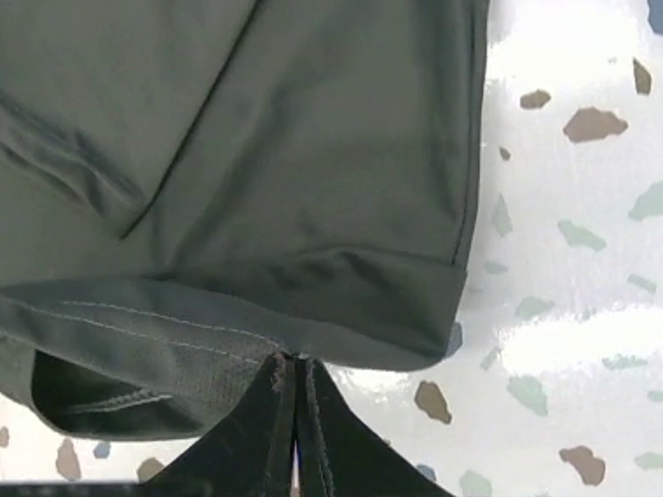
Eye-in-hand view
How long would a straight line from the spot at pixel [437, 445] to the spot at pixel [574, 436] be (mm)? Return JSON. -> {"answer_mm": 53}
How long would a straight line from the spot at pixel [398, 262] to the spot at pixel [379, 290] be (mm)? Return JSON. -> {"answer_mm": 13}
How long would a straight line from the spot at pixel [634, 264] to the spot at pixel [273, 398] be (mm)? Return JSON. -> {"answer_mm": 187}
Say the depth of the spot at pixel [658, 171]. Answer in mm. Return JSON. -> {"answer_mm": 250}
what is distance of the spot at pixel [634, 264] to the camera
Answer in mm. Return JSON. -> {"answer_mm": 255}
